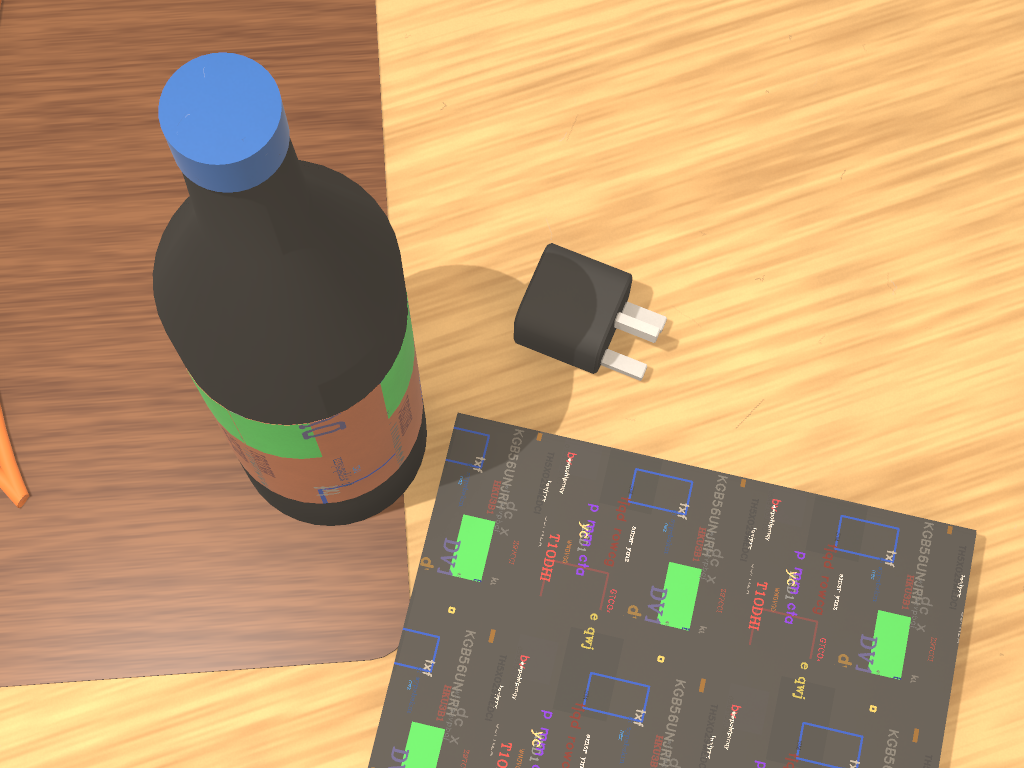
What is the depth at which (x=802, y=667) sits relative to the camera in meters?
0.68

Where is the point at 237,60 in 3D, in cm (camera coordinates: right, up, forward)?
(-6.7, 7.9, 43.7)

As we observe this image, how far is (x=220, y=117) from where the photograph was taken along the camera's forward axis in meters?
0.43

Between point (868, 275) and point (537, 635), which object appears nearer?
point (537, 635)

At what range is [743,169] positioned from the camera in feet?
2.49

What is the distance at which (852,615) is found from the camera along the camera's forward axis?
2.249ft

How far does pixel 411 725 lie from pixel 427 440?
117 mm

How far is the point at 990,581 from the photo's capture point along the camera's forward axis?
27.84 inches

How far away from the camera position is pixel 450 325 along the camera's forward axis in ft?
2.42

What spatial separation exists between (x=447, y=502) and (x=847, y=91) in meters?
0.25

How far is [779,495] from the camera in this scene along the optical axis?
69.9 cm

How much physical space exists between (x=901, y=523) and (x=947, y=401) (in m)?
0.06

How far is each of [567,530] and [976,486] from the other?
168mm

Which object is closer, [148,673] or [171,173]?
[148,673]

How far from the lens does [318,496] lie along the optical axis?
0.66 meters

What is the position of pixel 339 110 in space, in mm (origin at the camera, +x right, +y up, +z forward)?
(-74, 117, 763)
